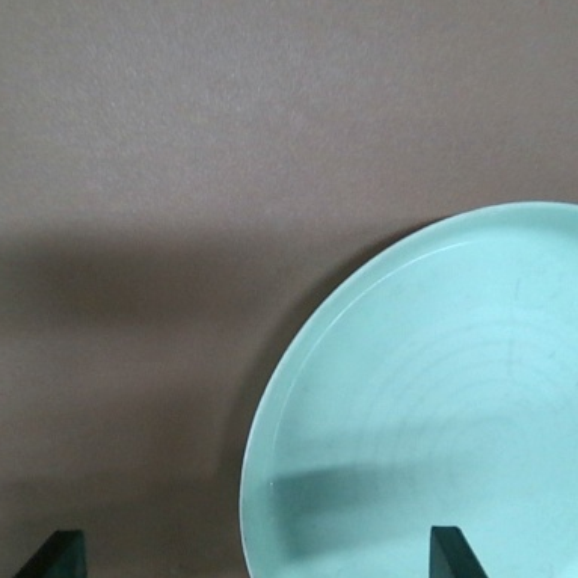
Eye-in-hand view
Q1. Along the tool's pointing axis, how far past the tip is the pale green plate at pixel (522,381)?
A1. It's 4.1 centimeters.

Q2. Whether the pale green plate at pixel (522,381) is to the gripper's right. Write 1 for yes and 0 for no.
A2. 1

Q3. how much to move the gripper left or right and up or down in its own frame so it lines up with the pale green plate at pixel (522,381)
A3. Move the gripper 8.9 centimeters to the right and 3.8 centimeters up.

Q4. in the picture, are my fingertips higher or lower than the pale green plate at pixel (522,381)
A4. In the picture, the fingertips appear lower than the pale green plate at pixel (522,381).

